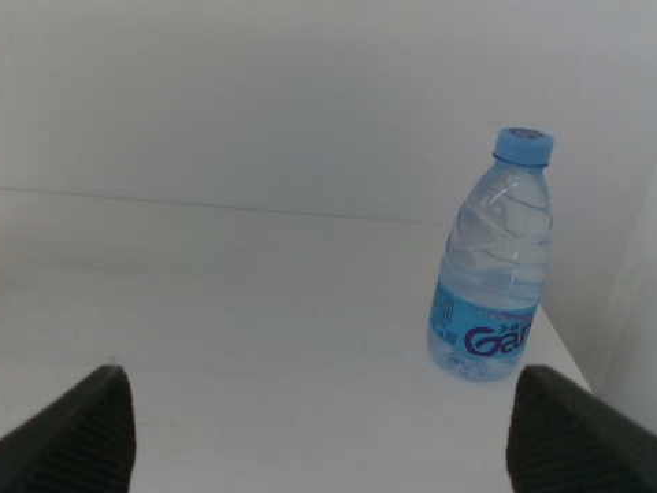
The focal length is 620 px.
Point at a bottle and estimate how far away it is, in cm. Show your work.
Location: (496, 259)
Edge pixels: (469, 378), (525, 129)
Size in pixels = sqrt((525 - 469)^2 + (378 - 129)^2) = 255 px
Physical size: about 16.3 cm
Distance from the camera = focal length * physical size / size in pixels = 620 * 16.3 / 255 = 39.6 cm
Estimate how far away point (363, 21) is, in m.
0.546
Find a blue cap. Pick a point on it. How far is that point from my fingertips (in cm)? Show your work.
Where the fingertips would meet: at (319, 416), depth: about 11.9 cm
Blue cap: at (526, 144), depth: about 34.1 cm
Forward = object depth - fingertip depth = 34.1 - 11.9 = 22.2 cm
Right of the fingertips: about 12.7 cm
Down from the fingertips: about -9.0 cm
Total distance = sqrt(forward^2 + right^2 + down^2) = sqrt(22.2^2 + 12.7^2 + (-9.0)^2) = 27.1 cm
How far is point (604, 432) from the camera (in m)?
0.089
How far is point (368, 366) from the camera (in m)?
0.423
